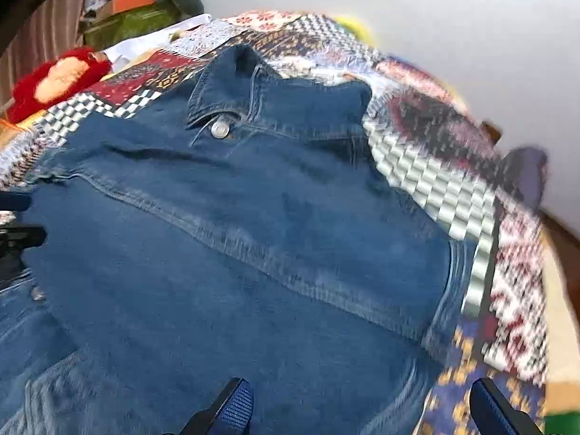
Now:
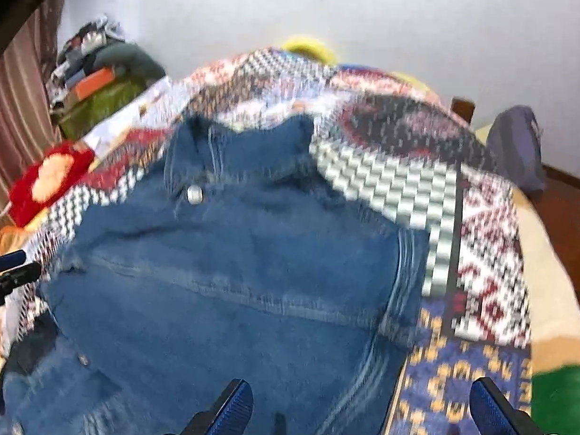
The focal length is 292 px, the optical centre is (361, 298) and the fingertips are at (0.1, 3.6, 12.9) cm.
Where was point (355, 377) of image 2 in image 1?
[393, 394]
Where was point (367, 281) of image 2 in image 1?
[414, 285]
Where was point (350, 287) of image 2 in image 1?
[395, 287]
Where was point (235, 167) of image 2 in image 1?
[275, 114]
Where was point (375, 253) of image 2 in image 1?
[422, 255]
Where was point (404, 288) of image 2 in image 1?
[451, 303]
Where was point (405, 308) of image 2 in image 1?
[448, 323]
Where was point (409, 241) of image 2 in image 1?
[461, 253]
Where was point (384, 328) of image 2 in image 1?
[428, 343]
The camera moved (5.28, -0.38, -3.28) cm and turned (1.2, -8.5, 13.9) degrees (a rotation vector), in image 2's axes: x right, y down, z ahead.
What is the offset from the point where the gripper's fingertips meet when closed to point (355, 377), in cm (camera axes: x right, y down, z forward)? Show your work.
In image 1: (393, 394)
Lens distortion: small
Corrected for the turn = (393, 394) rotated by (-1.2, 8.5, -13.9) degrees = (462, 388)
Parallax in x = 462 - 355 = 107 px
Pixels from centre = 462 - 361 = 101 px
Depth = (focal length × move right - pixels from centre × move ahead) / parallax = (292 × 5.28 - 101 × (-3.28)) / 107 = (1541.76 - (-331.28)) / 107 = 1873.04 / 107 = 17.5 cm
Right of the camera ≈ -0.4 cm
Down from the camera ≈ 4.9 cm
From the fingertips = (right, down, depth) - fingertips = (-0.4, 4.9, 17.5) - (0.1, 3.6, 12.9) = (-0.5, 1.3, 4.6) cm
If I closed now, would that point be between the fingertips? no
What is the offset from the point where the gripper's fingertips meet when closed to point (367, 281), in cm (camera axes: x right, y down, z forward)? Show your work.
In image 1: (414, 285)
Lens distortion: small
Corrected for the turn = (414, 285) rotated by (-1.2, 8.5, -13.9) degrees = (456, 273)
Parallax in x = 456 - 367 = 89 px
Pixels from centre = 456 - 361 = 95 px
Depth = (focal length × move right - pixels from centre × move ahead) / parallax = (292 × 5.28 - 95 × (-3.28)) / 89 = (1541.76 - (-311.6)) / 89 = 1853.36 / 89 = 20.8 cm
Right of the camera = (x - centre x) × depth / focal length = (367 - 361) × 20.8 / 292 = 0.4 cm
Down from the camera = (y - centre y) × depth / focal length = (281 - 298) × 20.8 / 292 = -1.2 cm
From the fingertips = (right, down, depth) - fingertips = (0.4, -1.2, 20.8) - (0.1, 3.6, 12.9) = (0.3, -4.8, 7.9) cm
If I closed now, would that point be between the fingertips? no
